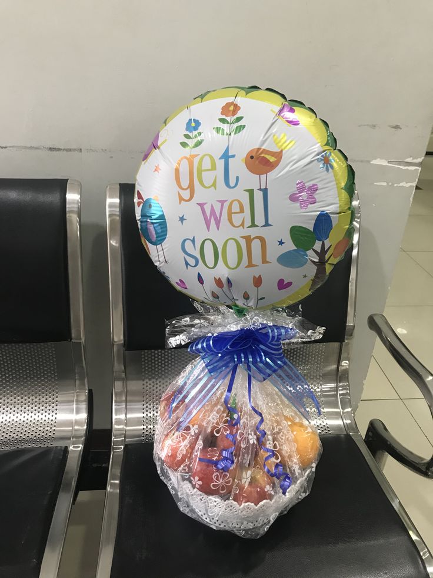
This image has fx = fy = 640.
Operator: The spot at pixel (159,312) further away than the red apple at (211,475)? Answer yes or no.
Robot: Yes
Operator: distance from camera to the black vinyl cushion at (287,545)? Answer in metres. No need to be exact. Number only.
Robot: 1.18
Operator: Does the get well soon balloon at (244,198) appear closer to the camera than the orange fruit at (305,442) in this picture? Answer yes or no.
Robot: Yes
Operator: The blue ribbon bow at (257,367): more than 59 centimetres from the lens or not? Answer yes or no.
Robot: Yes
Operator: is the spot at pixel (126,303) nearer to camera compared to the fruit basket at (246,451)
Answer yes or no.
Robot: No
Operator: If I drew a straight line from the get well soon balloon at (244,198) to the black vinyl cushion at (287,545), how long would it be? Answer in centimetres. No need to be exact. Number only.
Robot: 65
